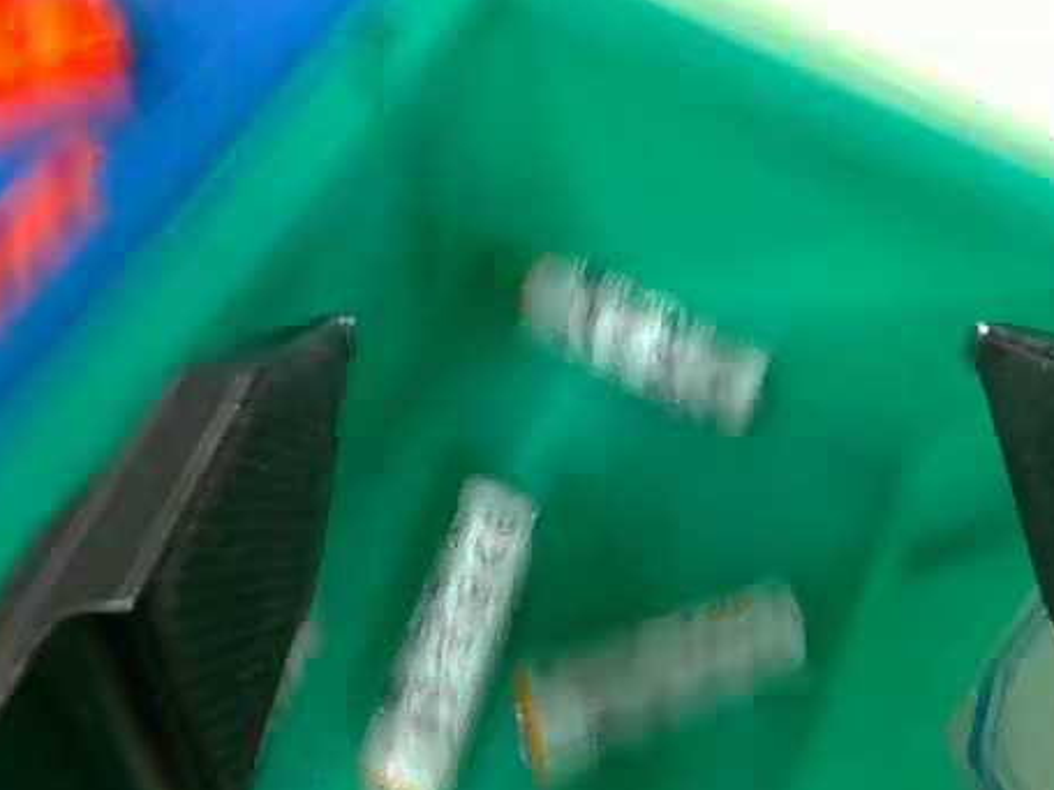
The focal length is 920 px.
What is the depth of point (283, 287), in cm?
12.3
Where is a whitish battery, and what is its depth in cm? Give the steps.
Position in the image: (620, 329)
Opposite edges: (525, 282), (758, 398)
Apparent size = √((758 - 525)² + (398 - 282)²) = 260 px
Real size ≈ 5.4 cm
Depth = focal length × real size / apparent size = 920 × 5.4 / 260 = 19.1 cm
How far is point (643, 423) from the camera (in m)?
0.191
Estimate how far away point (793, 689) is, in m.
0.172
